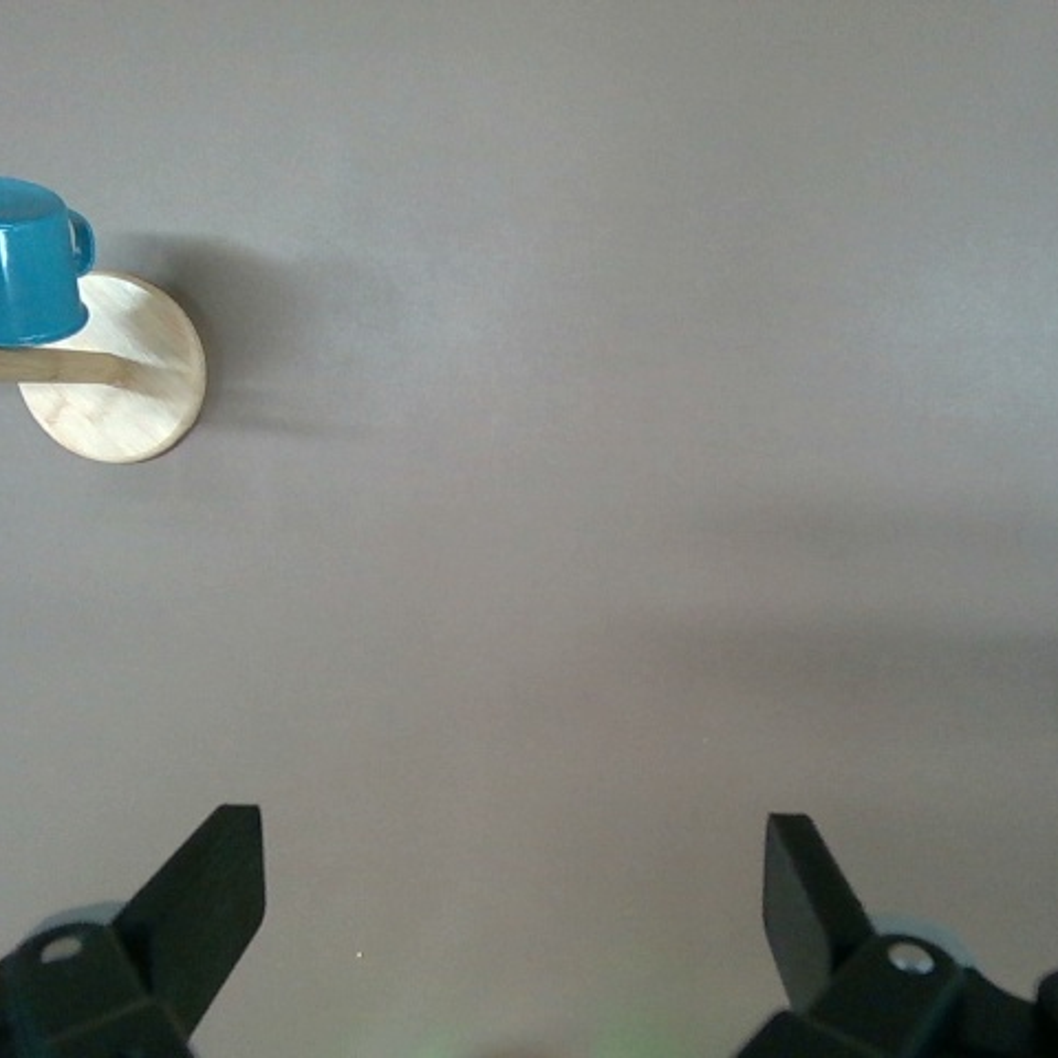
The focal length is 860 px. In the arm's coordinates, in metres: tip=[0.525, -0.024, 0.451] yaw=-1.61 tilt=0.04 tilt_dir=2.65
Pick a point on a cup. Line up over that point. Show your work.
Cup: pixel (12, 252)
Where the gripper would land: (566, 547)
Error right in the image ≈ -0.282 m
Error up in the image ≈ 0.181 m
Image right, in the arm's axes = (cos(yaw), sin(yaw)) = (cos(-1.61), sin(-1.61)) = (-0.039, -0.999)
Image up, in the arm's axes = (-sin(yaw), cos(yaw)) = (0.999, -0.039)
Move = error right × image right + error up × image up = -0.282 × (-0.039, -0.999) + 0.181 × (0.999, -0.039) = (0.192, 0.275) m
Goal = tip + move = (0.525, -0.024) + (0.192, 0.275) = (0.717, 0.251) m
Length of the move = √(0.192² + 0.275²) = 0.335 m
Lined up before the move (within 0.02 m)? 0.335 ≥ 0.02, so no
